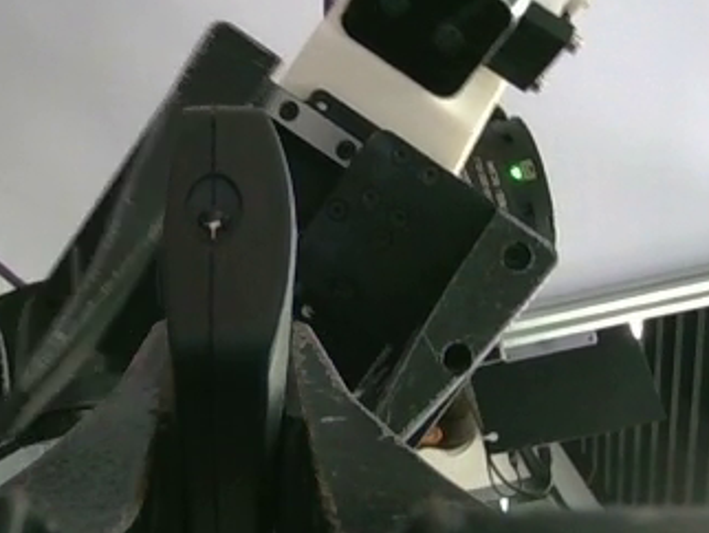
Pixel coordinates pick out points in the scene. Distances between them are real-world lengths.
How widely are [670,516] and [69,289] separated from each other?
0.215m

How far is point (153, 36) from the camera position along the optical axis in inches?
28.44

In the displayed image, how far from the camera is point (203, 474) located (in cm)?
9.4

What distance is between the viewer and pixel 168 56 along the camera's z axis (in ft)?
2.415

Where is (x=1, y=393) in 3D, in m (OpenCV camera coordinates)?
(-0.201, 0.073, 0.475)

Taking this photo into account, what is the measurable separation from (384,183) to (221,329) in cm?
16.5

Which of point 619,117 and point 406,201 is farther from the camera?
point 619,117

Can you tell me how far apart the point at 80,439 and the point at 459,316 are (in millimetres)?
150

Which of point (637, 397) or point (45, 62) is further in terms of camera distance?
point (637, 397)

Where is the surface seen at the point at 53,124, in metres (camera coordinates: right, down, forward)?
(-0.267, -0.126, 0.737)

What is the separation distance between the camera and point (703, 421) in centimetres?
361.0

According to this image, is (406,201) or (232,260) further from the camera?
(406,201)

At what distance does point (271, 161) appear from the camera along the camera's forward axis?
9.1 centimetres

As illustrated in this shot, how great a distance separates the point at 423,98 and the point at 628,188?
0.680m

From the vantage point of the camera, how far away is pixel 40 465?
84mm

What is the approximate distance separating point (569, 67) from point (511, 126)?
1.720 ft

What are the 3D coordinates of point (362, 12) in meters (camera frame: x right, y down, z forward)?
(0.002, -0.074, 0.250)

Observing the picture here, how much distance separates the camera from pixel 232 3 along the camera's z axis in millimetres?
727

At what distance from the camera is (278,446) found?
0.098 meters

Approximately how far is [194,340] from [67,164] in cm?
72.9

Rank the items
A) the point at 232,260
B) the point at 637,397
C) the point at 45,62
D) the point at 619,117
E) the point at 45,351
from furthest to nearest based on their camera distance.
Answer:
the point at 637,397 > the point at 619,117 > the point at 45,62 > the point at 45,351 > the point at 232,260

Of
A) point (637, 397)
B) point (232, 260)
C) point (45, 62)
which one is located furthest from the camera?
point (637, 397)

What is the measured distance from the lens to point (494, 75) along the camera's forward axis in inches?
9.97
